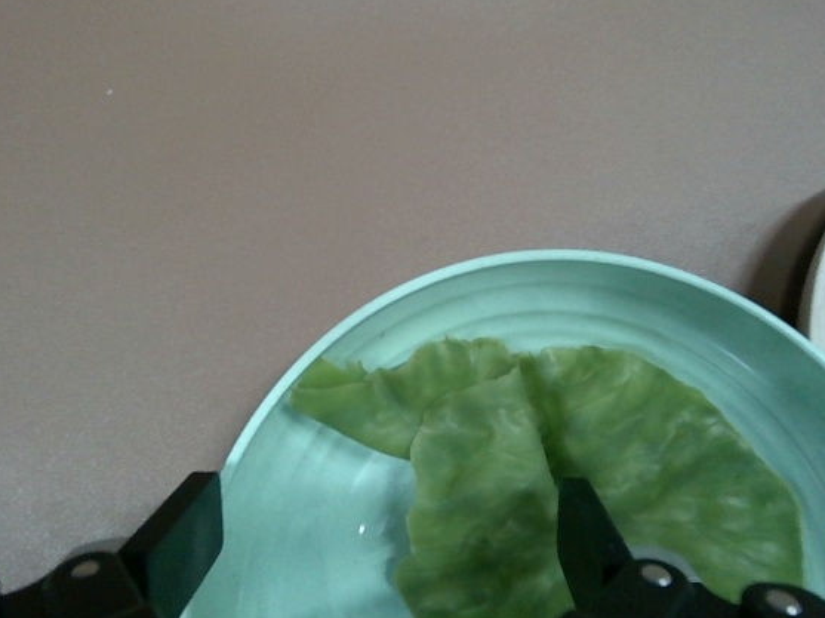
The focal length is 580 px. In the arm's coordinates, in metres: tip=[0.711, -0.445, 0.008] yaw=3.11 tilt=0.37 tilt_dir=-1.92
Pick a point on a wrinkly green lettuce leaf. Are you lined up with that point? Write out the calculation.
Wrinkly green lettuce leaf: pixel (492, 424)
Where the gripper would land: (390, 502)
Error right in the image ≈ 0.026 m
Error up in the image ≈ 0.021 m
Image right, in the arm's axes = (cos(yaw), sin(yaw)) = (cos(3.11), sin(3.11)) = (-1.000, 0.032)
Image up, in the arm's axes = (-sin(yaw), cos(yaw)) = (-0.032, -1.000)
Move = error right * image right + error up * image up = 0.026 * (-1.000, 0.032) + 0.021 * (-0.032, -1.000) = (-0.027, -0.020) m
Goal = tip + move = (0.711, -0.445) + (-0.027, -0.020) = (0.684, -0.465) m
Distance to move = sqrt((-0.027)^2 + (-0.020)^2) = 0.034 m
Lined up (within 0.02 m)? 0.034 >= 0.02, so no
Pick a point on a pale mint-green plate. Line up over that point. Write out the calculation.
Pale mint-green plate: pixel (314, 503)
Where the gripper would land: (390, 502)
Error right in the image ≈ -0.021 m
Error up in the image ≈ 0.000 m
Image right, in the arm's axes = (cos(yaw), sin(yaw)) = (cos(3.11), sin(3.11)) = (-1.000, 0.032)
Image up, in the arm's axes = (-sin(yaw), cos(yaw)) = (-0.032, -1.000)
Move = error right * image right + error up * image up = -0.021 * (-1.000, 0.032) + 0.000 * (-0.032, -1.000) = (0.021, -0.001) m
Goal = tip + move = (0.711, -0.445) + (0.021, -0.001) = (0.732, -0.446) m
Distance to move = sqrt(0.021^2 + (-0.001)^2) = 0.021 m
Already lined up (within 0.02 m)? 0.021 >= 0.02, so no
